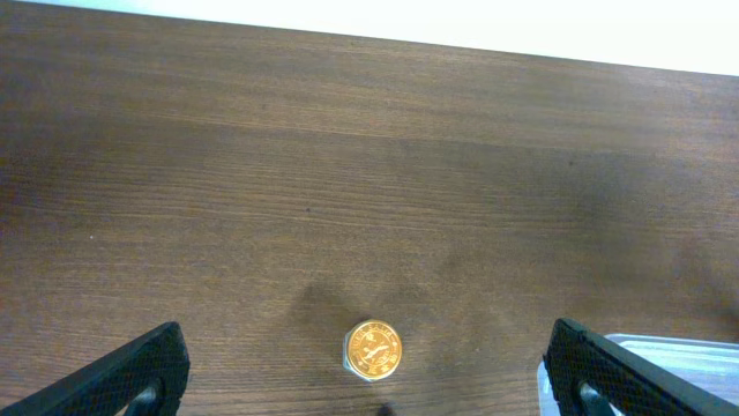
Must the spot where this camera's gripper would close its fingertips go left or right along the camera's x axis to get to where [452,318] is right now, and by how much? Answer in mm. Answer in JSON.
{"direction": "right", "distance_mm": 73}

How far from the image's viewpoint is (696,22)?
450 millimetres

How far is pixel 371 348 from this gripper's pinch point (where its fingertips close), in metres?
0.18

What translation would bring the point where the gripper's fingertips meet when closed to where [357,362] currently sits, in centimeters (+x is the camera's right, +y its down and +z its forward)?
(-0.9, 7.3, 16.6)

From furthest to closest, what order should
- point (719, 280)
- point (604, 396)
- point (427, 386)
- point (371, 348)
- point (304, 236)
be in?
point (719, 280), point (304, 236), point (427, 386), point (371, 348), point (604, 396)

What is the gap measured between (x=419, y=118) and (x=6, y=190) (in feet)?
1.31

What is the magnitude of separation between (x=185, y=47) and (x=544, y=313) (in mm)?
473

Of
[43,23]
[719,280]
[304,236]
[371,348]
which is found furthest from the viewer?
[43,23]

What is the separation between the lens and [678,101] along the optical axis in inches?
19.30

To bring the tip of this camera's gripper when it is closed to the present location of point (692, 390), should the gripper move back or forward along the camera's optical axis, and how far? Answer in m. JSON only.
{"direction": "back", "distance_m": 0.034}

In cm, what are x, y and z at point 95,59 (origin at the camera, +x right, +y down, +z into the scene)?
(-30.0, -16.2, 40.2)

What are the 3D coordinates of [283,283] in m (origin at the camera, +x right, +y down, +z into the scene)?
(-0.077, 0.065, 0.328)

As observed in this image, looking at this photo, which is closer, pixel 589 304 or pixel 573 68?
pixel 589 304

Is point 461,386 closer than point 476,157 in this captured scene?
Yes

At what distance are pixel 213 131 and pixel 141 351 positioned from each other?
0.34 meters

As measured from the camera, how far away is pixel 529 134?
1.422 ft

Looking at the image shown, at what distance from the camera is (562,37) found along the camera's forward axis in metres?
0.47

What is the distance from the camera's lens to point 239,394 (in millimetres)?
288

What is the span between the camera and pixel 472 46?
483 millimetres

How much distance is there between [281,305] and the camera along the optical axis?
0.32 meters

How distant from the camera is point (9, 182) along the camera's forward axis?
0.34 meters

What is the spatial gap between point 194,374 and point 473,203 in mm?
294

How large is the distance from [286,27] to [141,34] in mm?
165

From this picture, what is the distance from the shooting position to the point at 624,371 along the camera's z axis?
0.07 meters

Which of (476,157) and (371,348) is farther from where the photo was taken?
(476,157)

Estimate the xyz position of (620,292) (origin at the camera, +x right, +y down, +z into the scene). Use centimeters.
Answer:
(24.4, 8.2, 36.4)

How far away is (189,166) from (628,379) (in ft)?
1.24
